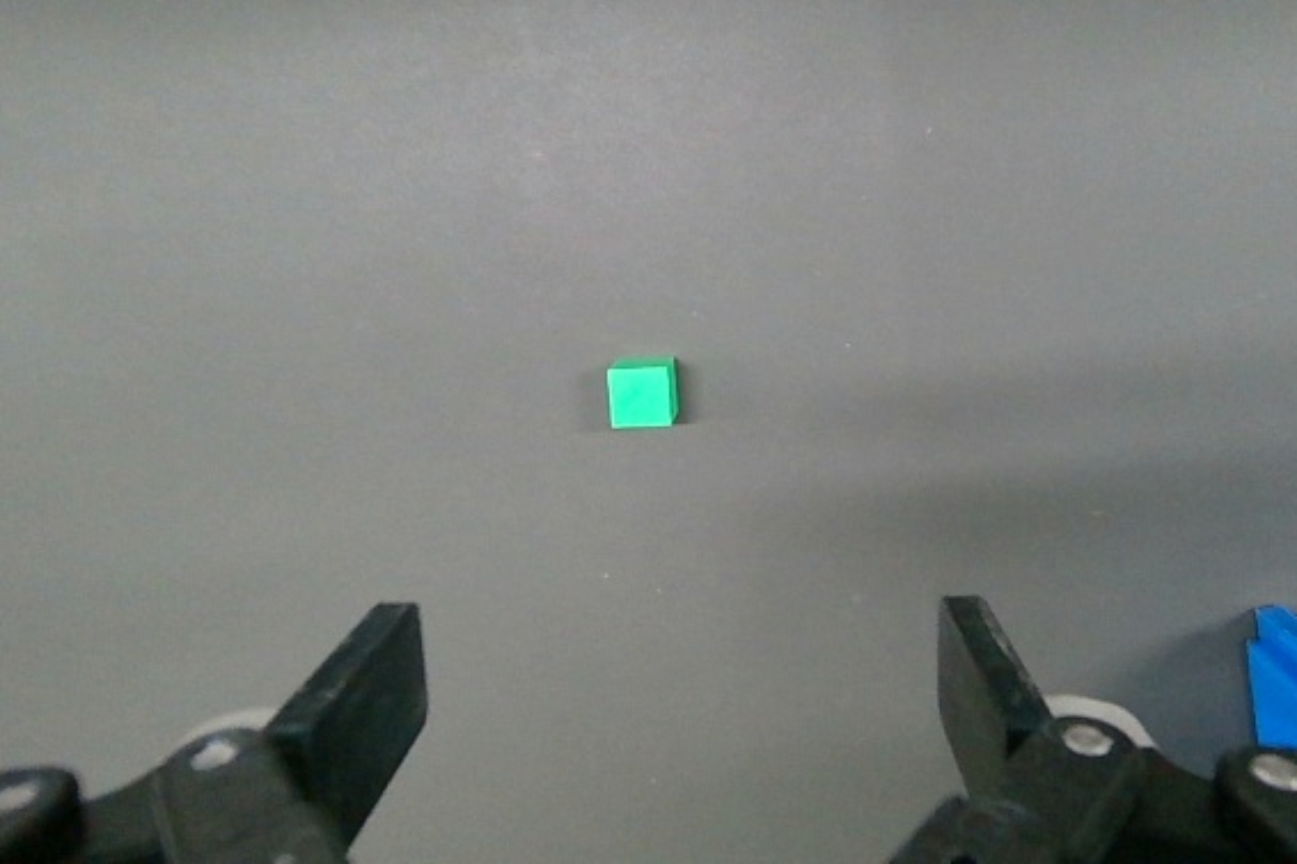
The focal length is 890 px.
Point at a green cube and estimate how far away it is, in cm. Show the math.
Pixel: (638, 381)
Edge pixels: (608, 393), (677, 393)
Size in pixels = 677 - 608 = 69 px
Physical size ≈ 4.1 cm
Distance from the camera = focal length × physical size / size in pixels = 890 × 4.1 / 69 = 52.9 cm
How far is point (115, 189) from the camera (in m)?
0.546
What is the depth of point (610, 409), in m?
0.550
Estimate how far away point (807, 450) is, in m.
0.549
